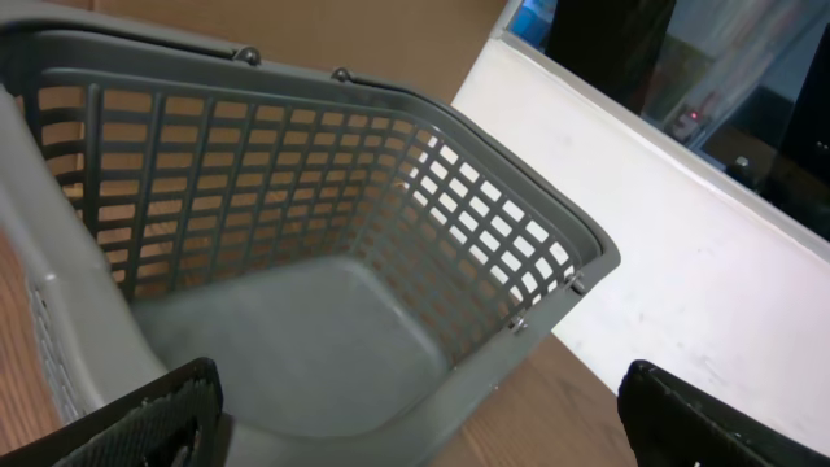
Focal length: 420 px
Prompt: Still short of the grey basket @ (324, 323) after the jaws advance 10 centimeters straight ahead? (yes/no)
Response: yes

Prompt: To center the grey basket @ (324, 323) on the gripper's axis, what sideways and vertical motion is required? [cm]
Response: The in-plane displacement from the gripper axis to the grey basket @ (324, 323) amounts to 10.7 centimeters to the left and 23.4 centimeters down.

